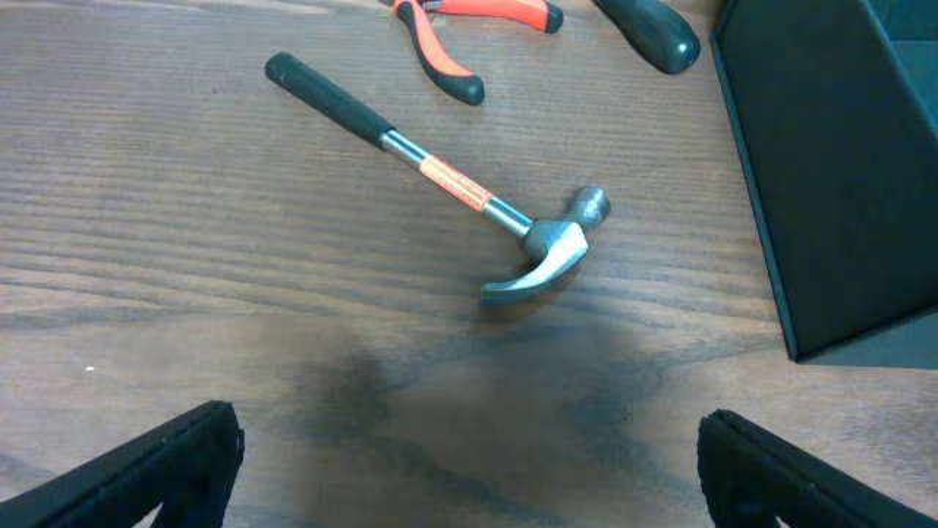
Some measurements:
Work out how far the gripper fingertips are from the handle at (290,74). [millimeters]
209 mm.
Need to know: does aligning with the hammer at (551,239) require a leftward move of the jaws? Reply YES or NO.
NO.
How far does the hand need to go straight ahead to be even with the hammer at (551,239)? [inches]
3.8 in.
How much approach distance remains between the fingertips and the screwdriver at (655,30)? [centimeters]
19.8 cm.
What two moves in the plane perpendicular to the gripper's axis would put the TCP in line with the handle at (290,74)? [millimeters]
89 mm to the left / 54 mm up.
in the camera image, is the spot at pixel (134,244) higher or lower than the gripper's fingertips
Higher.
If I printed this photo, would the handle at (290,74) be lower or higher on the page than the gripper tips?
Higher.
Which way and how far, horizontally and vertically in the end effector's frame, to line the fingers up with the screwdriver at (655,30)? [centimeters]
9.3 cm to the right / 7.4 cm up.
